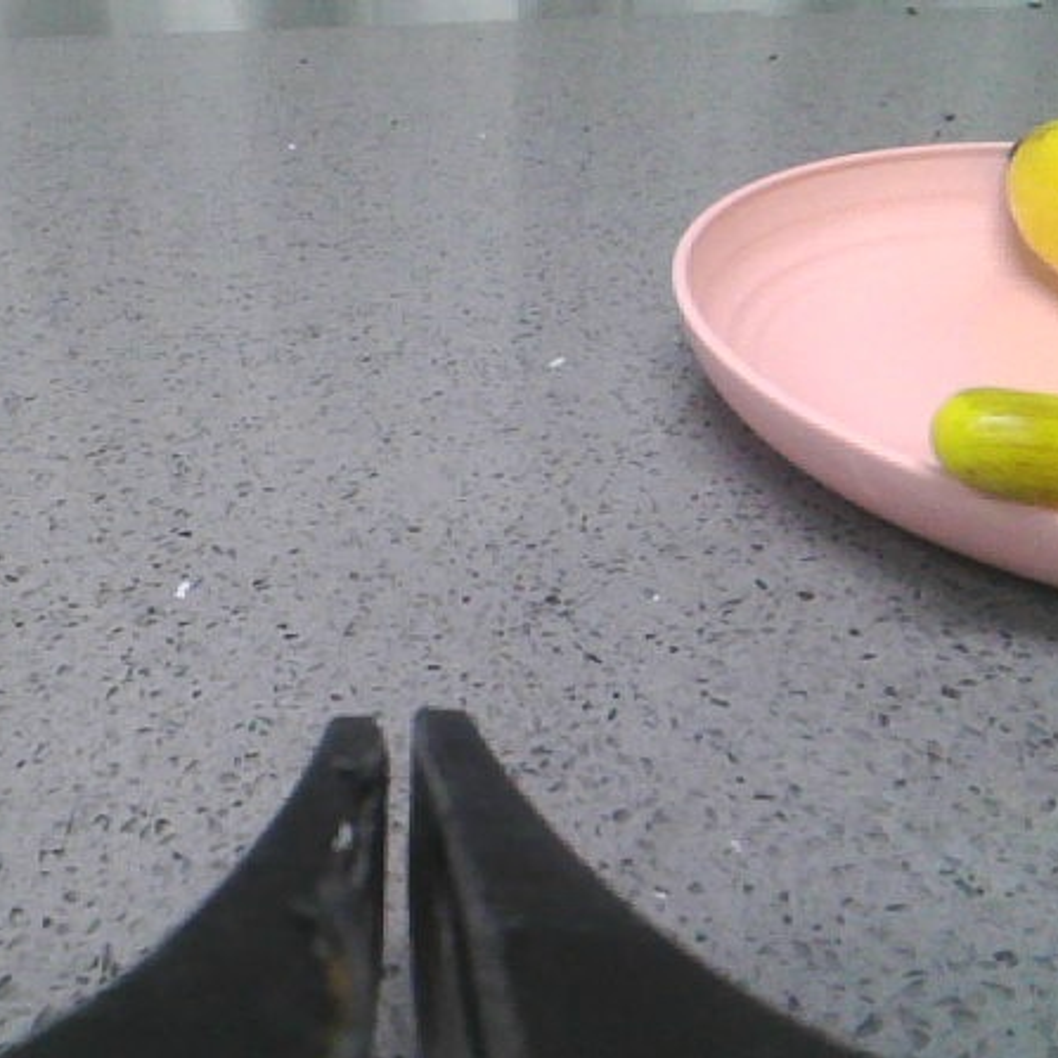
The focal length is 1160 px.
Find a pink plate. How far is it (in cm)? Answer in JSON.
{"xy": [817, 311], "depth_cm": 29.5}
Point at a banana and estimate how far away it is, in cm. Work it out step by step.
Pixel: (1054, 436)
Opposite edges: (1040, 394), (1040, 505)
Size in pixels = 505 - 394 = 111 px
True size ≈ 1.8 cm
Distance = focal length · true size / size in pixels = 1160 · 1.8 / 111 = 18.8 cm
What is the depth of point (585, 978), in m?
0.067
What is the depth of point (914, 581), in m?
0.216
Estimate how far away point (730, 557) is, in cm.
22.3
